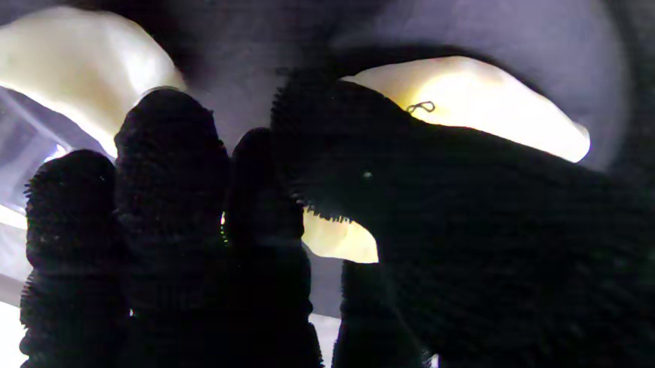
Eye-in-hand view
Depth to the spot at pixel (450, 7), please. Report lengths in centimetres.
around 7.8 centimetres

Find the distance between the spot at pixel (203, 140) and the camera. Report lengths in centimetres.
around 8.1 centimetres

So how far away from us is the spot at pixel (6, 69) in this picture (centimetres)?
around 7.9 centimetres

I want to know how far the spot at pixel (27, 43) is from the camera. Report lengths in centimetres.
around 8.0 centimetres

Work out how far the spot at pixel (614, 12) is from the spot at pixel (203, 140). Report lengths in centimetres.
around 7.7 centimetres

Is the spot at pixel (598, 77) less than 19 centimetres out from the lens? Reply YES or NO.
YES

